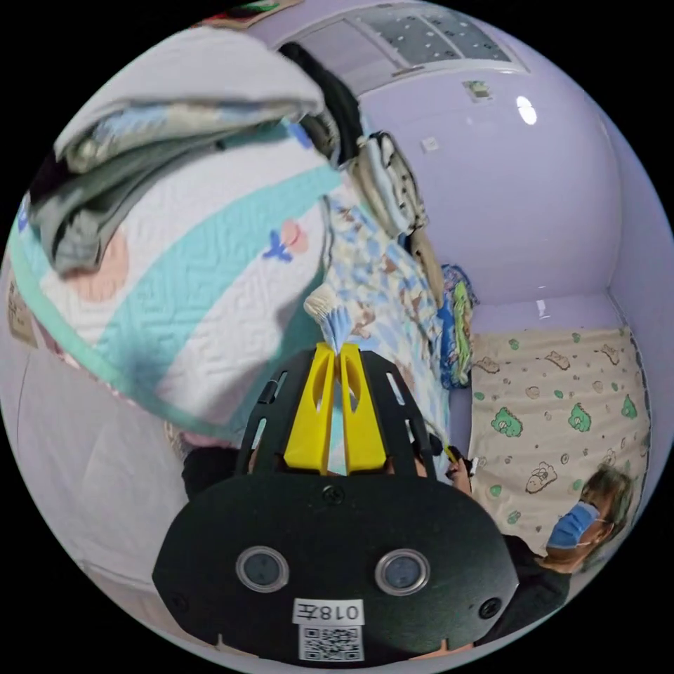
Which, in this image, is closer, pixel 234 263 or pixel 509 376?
pixel 234 263

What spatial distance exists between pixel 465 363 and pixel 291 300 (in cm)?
228.6

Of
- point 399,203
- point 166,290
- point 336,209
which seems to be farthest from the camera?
point 399,203

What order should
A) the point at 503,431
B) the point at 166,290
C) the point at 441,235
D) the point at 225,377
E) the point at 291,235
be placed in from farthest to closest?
the point at 441,235 > the point at 503,431 > the point at 291,235 > the point at 225,377 > the point at 166,290

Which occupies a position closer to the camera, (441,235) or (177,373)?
(177,373)

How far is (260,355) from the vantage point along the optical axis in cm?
30.9

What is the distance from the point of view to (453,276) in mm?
2400

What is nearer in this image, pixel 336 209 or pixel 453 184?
pixel 336 209

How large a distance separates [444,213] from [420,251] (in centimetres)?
173.1

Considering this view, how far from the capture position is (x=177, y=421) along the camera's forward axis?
0.20 meters

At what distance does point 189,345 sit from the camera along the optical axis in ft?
0.72

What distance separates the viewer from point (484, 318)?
2.67m

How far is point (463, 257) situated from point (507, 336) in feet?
4.25

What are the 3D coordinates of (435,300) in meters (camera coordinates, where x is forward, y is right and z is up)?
(1.299, 0.695, 0.313)

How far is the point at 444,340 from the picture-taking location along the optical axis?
1.94 m

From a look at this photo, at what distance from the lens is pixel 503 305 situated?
8.471 feet

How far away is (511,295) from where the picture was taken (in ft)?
7.95

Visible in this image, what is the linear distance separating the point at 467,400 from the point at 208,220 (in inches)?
115.55

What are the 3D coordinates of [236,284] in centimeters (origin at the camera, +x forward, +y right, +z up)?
(27.0, -15.6, 9.0)

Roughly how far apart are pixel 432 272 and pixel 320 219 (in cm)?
92.1

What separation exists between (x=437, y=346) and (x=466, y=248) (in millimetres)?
1840

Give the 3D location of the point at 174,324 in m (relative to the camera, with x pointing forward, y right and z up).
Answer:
(0.200, -0.210, 0.025)

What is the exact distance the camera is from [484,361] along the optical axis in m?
2.24
